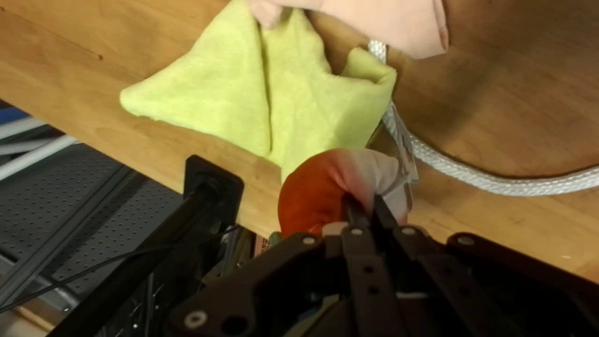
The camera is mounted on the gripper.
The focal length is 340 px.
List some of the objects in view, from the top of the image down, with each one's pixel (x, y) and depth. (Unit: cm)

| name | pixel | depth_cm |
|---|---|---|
| pink cloth | [417, 28] | 22.6 |
| yellow cloth | [274, 95] | 31.1 |
| white braided rope | [584, 179] | 25.7 |

